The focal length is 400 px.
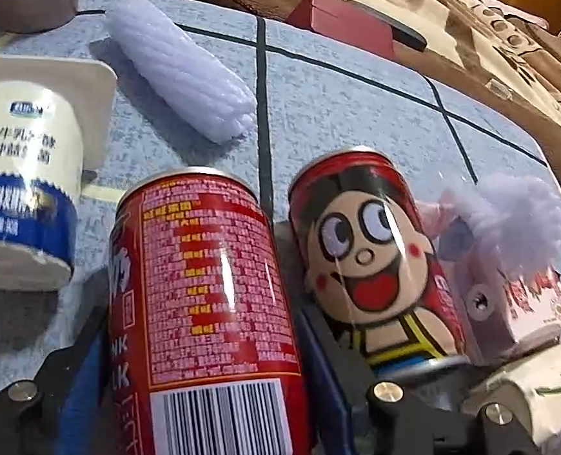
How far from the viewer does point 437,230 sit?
0.602ft

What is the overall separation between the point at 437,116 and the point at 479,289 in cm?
17.9

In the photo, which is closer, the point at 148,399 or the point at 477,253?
the point at 148,399

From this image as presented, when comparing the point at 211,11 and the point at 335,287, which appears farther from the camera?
the point at 211,11

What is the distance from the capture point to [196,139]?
17.8cm

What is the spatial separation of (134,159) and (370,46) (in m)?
0.270

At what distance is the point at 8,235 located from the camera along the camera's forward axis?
0.255 ft

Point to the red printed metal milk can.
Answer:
(206, 328)

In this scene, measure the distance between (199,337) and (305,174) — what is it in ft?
0.263

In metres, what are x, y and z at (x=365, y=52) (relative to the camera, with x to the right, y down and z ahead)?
(0.077, -0.146, 0.310)

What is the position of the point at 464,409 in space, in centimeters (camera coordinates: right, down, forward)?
(8.3, 7.8, 14.6)

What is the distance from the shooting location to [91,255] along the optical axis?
12.8cm

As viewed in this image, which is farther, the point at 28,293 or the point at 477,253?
the point at 477,253

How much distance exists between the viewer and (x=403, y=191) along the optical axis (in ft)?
0.446

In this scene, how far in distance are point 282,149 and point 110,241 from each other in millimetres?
113

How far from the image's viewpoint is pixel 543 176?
32.0cm

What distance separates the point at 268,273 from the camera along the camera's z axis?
0.099 meters

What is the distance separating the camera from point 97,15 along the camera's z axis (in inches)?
8.51
